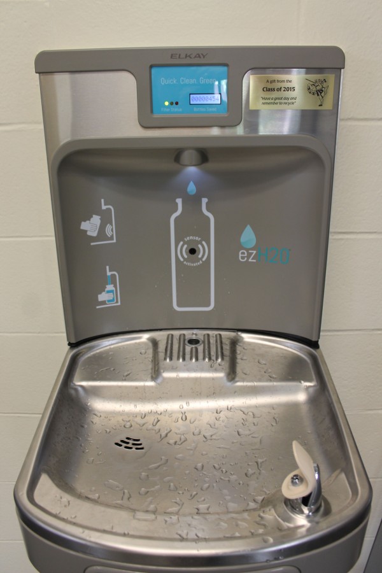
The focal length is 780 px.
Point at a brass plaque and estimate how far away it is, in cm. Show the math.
Position in the image: (291, 91)
Endpoints: (249, 92), (333, 91)
Apparent size = √((333 − 249)² + (92 − 91)²) = 84 px
Physical size ≈ 12.3 cm
Depth = focal length × physical size ÷ apparent size = 780 × 12.3 ÷ 84 = 114.2 cm
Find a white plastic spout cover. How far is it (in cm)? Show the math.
Position in the image: (301, 472)
Endpoints: (296, 498), (304, 449)
Apparent size = √((304 − 296)² + (498 − 449)²) = 50 px
Physical size ≈ 6.6 cm
Depth = focal length × physical size ÷ apparent size = 780 × 6.6 ÷ 50 = 103.0 cm
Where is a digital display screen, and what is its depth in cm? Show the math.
Position in the image: (189, 90)
Endpoints: (151, 90), (227, 90)
Apparent size = 227 − 151 = 76 px
Physical size ≈ 11.2 cm
Depth = focal length × physical size ÷ apparent size = 780 × 11.2 ÷ 76 = 114.9 cm
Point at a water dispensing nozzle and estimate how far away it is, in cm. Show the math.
Position in the image: (303, 484)
Endpoints: (297, 442), (304, 515)
Apparent size = √((304 − 297)² + (515 − 442)²) = 73 px
Physical size ≈ 9.6 cm
Depth = focal length × physical size ÷ apparent size = 780 × 9.6 ÷ 73 = 102.6 cm
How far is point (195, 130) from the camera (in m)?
1.153
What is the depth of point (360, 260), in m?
1.347
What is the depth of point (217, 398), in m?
1.244
